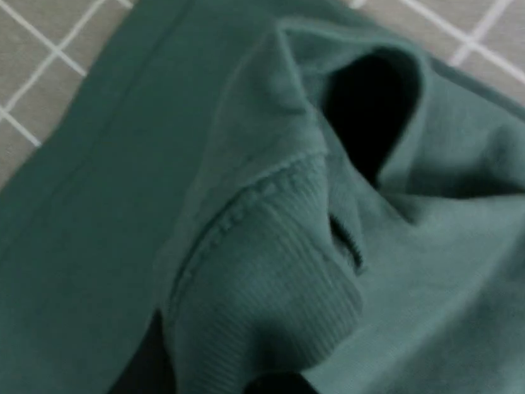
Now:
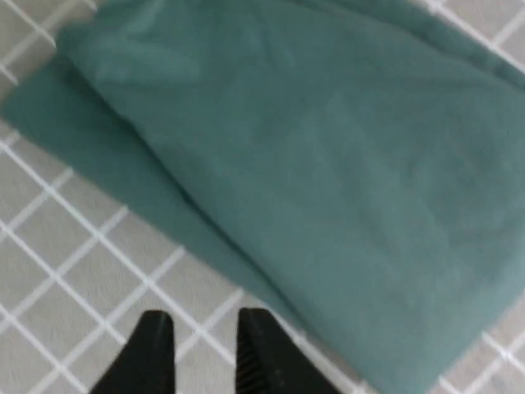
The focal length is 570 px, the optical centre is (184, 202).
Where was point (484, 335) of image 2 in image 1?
out of view
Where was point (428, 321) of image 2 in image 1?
out of view
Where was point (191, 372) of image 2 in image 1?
out of view
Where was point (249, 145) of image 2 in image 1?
hidden
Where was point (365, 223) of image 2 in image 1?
out of view
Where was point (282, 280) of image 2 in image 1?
out of view
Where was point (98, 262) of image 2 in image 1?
out of view
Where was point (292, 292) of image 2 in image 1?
out of view
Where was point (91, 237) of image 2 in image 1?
out of view
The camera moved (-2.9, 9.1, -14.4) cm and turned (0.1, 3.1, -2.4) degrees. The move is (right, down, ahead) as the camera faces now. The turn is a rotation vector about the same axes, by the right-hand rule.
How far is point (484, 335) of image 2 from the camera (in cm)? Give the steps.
In image 1: out of view, so can't triangulate
Depth by eye ≈ 35.6 cm
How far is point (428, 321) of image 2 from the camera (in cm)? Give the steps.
In image 1: out of view, so can't triangulate
Depth by eye ≈ 35.9 cm
